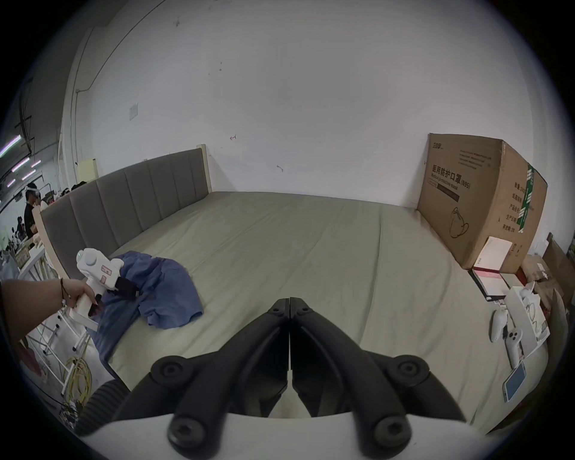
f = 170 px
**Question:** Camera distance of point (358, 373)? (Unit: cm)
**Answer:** 4.3 cm

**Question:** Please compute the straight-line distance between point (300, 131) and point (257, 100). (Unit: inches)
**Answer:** 13.7 in

